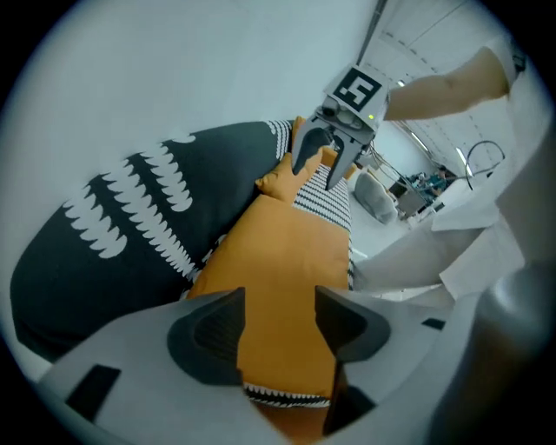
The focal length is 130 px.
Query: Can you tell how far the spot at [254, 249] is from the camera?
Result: Looks like 30.3 cm.
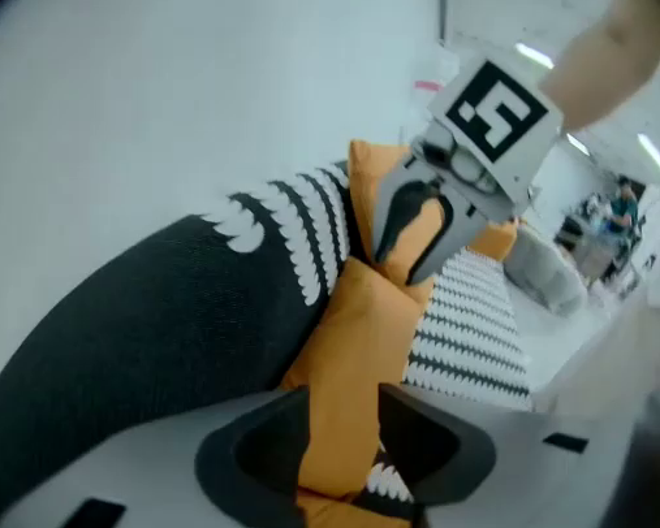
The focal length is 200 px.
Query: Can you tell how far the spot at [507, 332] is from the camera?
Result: Looks like 40.8 cm.
